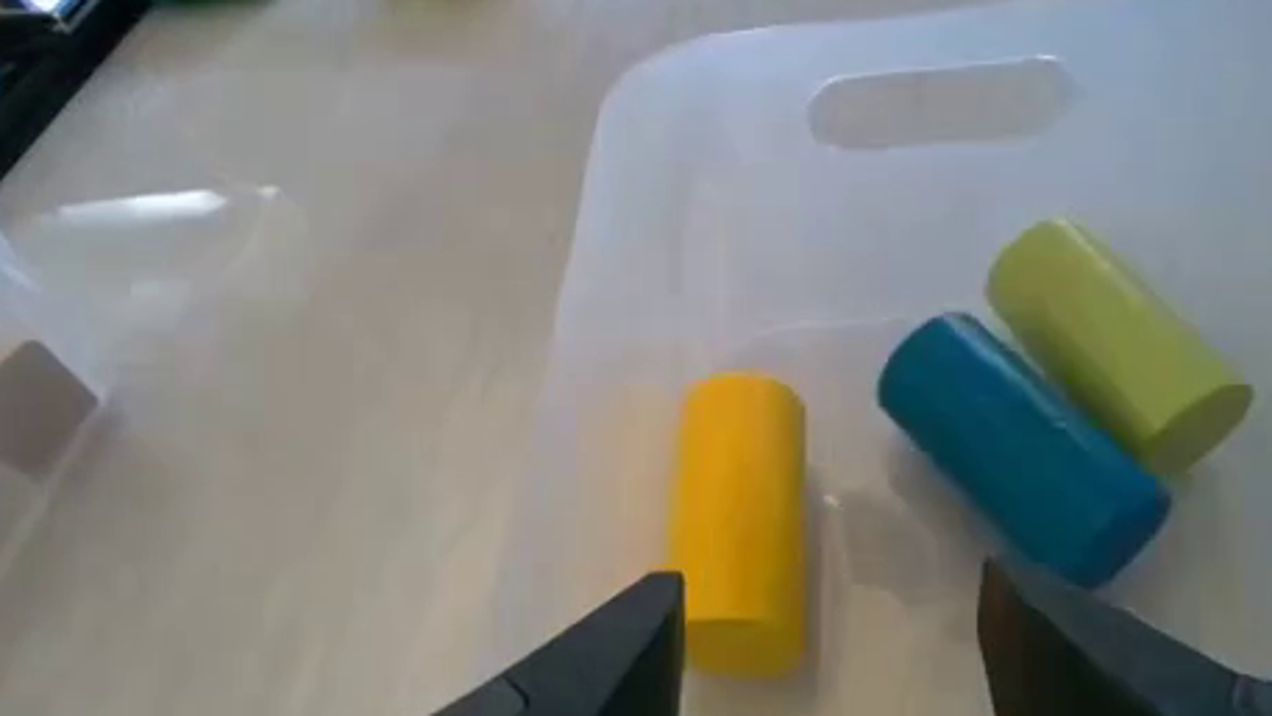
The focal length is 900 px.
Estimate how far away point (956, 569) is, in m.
0.20
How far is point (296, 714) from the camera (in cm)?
20.9
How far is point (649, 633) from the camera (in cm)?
8.3
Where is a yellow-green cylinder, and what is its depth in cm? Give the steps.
Pixel: (1117, 344)
Endpoints: (1008, 245), (1218, 444)
Apparent size = sqrt((1218 - 1008)^2 + (444 - 245)^2) = 289 px
Real size: about 6.4 cm
Distance = focal length * real size / apparent size = 900 * 6.4 / 289 = 19.9 cm
